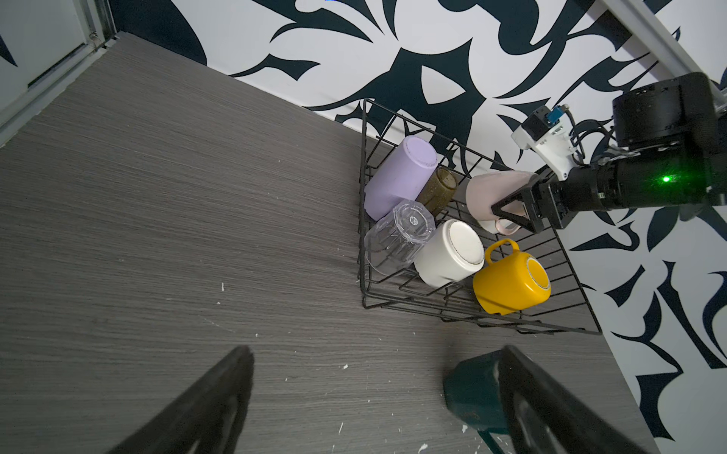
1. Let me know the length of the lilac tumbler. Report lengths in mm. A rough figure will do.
approximately 142 mm
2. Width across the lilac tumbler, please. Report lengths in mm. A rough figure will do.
approximately 71 mm
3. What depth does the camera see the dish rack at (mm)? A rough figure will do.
approximately 418 mm
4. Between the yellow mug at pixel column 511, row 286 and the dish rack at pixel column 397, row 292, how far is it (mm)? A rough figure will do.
approximately 181 mm
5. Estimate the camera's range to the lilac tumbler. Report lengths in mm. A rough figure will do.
approximately 365 mm
